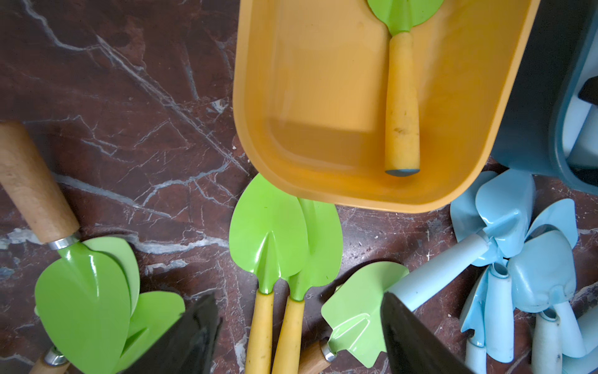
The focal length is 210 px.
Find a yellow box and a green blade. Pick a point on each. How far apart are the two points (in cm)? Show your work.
Yellow box: at (312, 63), depth ≈ 17.0 cm
Green blade: at (268, 230), depth ≈ 19.0 cm
Gap in the image plane ≈ 13.7 cm
Depth gap = 19.0 - 17.0 = 2.0 cm
Total distance = √(gap in the image plane² + depth gap²) = √(13.7² + 2.0²) = 13.8 cm
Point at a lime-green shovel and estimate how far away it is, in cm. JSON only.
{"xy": [401, 14], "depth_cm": 16.3}
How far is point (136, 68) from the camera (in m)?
0.158
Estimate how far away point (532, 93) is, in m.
0.157
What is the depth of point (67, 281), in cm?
17.6
